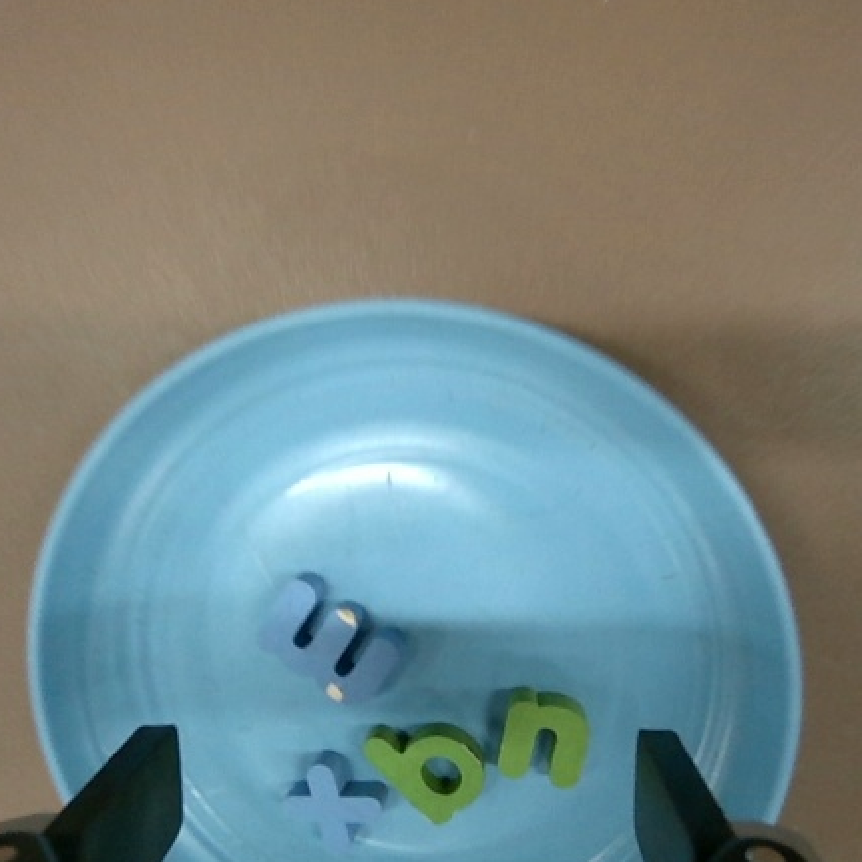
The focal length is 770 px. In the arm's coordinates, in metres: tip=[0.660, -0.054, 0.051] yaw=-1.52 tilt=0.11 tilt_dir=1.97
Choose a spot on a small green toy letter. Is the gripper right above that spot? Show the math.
Small green toy letter: pixel (399, 755)
Where the gripper would land: (439, 676)
Gap right in the image ≈ -0.011 m
Gap up in the image ≈ -0.020 m
Image right, in the arm's axes = (cos(yaw), sin(yaw)) = (cos(-1.52), sin(-1.52)) = (0.051, -0.999)
Image up, in the arm's axes = (-sin(yaw), cos(yaw)) = (0.999, 0.051)
Move = gap right · image right + gap up · image up = -0.011 · (0.051, -0.999) + (-0.020) · (0.999, 0.051) = (-0.021, 0.010) m
Goal = tip + move = (0.660, -0.054) + (-0.021, 0.010) = (0.639, -0.044) m
Distance to move = √((-0.021)² + 0.010²) = 0.023 m
Lined up (within 0.02 m)? 0.023 ≥ 0.02, so no
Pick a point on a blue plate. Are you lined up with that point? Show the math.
Blue plate: pixel (482, 482)
Where the gripper would land: (439, 676)
Gap right in the image ≈ 0.013 m
Gap up in the image ≈ 0.055 m
Image right, in the arm's axes = (cos(yaw), sin(yaw)) = (cos(-1.52), sin(-1.52)) = (0.051, -0.999)
Image up, in the arm's axes = (-sin(yaw), cos(yaw)) = (0.999, 0.051)
Move = gap right · image right + gap up · image up = 0.013 · (0.051, -0.999) + 0.055 · (0.999, 0.051) = (0.056, -0.010) m
Goal = tip + move = (0.660, -0.054) + (0.056, -0.010) = (0.716, -0.064) m
Distance to move = √(0.056² + (-0.010)²) = 0.057 m
Lined up (within 0.02 m)? 0.057 ≥ 0.02, so no
